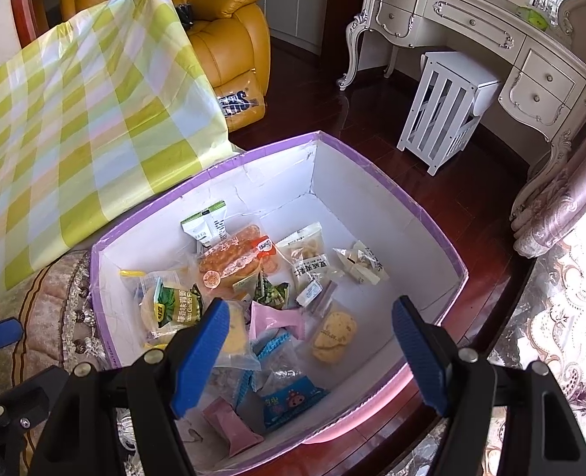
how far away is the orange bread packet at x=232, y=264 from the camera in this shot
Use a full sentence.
The orange bread packet at x=232, y=264 is at a depth of 29 centimeters.
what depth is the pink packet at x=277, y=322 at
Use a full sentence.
The range from the camera to the pink packet at x=277, y=322 is 27 centimeters.
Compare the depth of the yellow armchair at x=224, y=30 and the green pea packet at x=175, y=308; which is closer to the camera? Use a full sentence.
Of the yellow armchair at x=224, y=30 and the green pea packet at x=175, y=308, the lower depth value goes to the green pea packet.
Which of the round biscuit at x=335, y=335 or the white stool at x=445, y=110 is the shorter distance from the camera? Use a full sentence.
Of the round biscuit at x=335, y=335 and the white stool at x=445, y=110, the lower depth value goes to the round biscuit.
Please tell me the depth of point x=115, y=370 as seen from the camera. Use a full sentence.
Seen from the camera, point x=115, y=370 lies at a depth of 7 centimeters.
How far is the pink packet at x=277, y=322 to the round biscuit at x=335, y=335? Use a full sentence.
Taking depth into account, the pink packet at x=277, y=322 and the round biscuit at x=335, y=335 are 7 centimeters apart.
